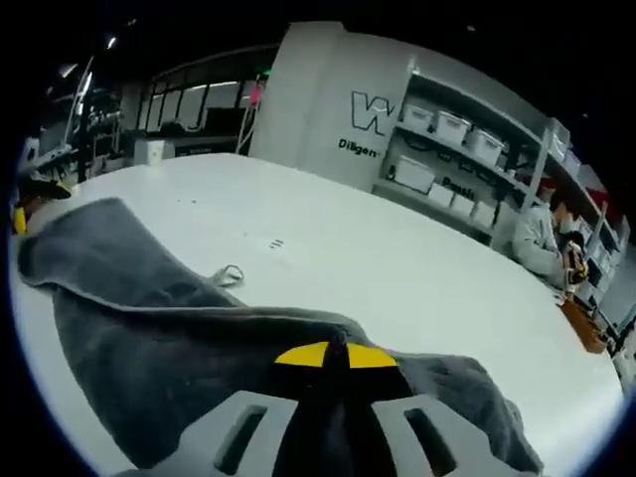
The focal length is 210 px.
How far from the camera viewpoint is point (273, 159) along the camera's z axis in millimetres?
2404

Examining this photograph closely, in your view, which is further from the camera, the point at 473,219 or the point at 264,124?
the point at 264,124

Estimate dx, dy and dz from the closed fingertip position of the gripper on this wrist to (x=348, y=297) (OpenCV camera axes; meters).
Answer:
(0.010, 0.001, 0.106)

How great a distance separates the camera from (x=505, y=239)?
86.6 cm

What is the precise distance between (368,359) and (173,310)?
0.475ft

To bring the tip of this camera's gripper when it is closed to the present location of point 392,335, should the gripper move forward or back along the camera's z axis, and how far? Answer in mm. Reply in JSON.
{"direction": "forward", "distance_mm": 70}

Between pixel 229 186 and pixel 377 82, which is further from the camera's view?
pixel 377 82

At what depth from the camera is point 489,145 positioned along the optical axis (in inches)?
50.73

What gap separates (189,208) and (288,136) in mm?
2333

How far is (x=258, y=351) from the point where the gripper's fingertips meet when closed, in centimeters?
6.3

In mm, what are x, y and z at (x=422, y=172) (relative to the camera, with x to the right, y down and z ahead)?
(907, -734, 1807)

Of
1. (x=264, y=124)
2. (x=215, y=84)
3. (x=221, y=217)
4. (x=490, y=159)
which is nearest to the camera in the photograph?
(x=221, y=217)

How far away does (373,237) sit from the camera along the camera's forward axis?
413 millimetres

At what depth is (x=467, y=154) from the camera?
54.68 inches

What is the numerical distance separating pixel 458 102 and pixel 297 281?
2346 millimetres

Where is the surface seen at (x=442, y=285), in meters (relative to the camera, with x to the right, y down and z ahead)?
(0.192, 0.064, 0.317)

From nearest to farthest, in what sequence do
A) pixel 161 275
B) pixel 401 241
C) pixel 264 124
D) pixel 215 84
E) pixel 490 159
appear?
pixel 161 275, pixel 401 241, pixel 490 159, pixel 264 124, pixel 215 84

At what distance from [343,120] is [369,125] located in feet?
1.016

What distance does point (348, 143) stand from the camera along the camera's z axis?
2.254 m

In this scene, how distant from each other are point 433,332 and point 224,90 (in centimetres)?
437.2

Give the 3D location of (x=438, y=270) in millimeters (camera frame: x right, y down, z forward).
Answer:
(209, 43, 363)

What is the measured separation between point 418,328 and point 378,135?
7.886 ft

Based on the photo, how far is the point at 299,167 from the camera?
2.442m

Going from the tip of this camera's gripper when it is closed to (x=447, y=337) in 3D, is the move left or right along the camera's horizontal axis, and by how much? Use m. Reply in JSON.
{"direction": "right", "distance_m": 0.132}

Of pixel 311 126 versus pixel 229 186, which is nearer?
pixel 229 186

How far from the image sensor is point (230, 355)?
12.1 cm

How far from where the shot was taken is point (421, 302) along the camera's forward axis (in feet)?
0.858
